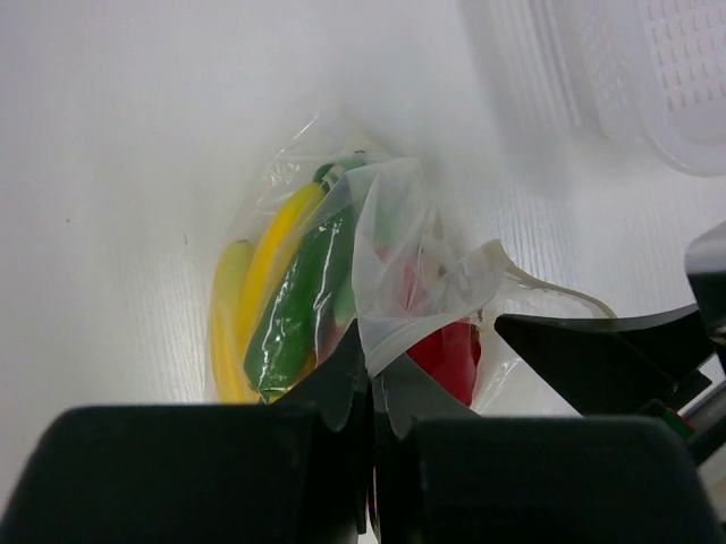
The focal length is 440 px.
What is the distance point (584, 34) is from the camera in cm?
30.5

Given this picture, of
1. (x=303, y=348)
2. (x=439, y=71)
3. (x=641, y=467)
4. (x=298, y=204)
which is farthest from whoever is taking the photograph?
(x=439, y=71)

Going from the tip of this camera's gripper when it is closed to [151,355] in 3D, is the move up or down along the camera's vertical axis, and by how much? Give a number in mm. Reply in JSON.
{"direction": "down", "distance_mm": 41}

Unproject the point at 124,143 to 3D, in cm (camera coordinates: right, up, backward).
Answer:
(-17.4, 9.2, -31.2)

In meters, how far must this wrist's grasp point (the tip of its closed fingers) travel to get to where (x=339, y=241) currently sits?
0.101

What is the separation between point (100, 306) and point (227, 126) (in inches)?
6.27

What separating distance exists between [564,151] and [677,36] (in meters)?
0.110

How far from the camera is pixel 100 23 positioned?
0.308m

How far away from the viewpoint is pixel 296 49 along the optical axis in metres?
0.308

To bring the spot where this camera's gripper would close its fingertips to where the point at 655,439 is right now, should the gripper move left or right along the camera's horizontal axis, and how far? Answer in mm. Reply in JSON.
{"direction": "right", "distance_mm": 20}

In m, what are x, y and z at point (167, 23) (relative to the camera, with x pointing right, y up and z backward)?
(-0.141, 0.175, -0.307)

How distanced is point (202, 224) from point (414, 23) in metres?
0.205

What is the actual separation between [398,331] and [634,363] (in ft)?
0.349

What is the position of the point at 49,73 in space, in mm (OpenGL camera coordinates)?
(-226, 141, -310)

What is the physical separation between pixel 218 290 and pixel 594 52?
31.2 centimetres

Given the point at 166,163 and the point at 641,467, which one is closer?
the point at 641,467

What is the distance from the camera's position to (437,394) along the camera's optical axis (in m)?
0.086

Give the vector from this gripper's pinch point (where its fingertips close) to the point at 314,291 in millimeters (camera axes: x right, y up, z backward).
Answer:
(-30, 9, -87)

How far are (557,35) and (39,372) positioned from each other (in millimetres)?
443

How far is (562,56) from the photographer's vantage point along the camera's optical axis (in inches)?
12.06

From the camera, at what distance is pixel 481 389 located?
32.0 cm

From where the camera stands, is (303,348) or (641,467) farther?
(303,348)

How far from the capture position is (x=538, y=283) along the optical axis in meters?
0.316

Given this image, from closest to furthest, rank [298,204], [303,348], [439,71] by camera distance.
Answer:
1. [303,348]
2. [298,204]
3. [439,71]

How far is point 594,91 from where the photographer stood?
30.7 centimetres

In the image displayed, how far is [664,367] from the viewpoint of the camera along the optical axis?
6.41 inches

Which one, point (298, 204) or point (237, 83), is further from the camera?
point (237, 83)
